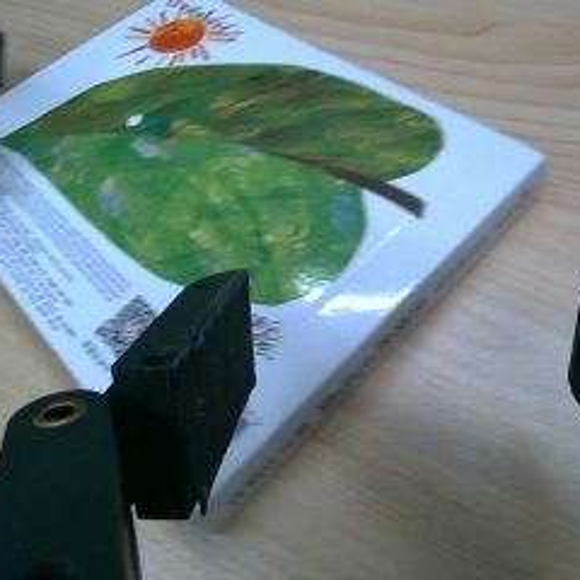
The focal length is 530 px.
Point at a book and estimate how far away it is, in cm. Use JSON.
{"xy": [204, 151], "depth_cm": 16.9}
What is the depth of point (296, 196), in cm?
15.5
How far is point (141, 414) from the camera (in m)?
0.069
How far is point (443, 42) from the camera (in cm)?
20.4
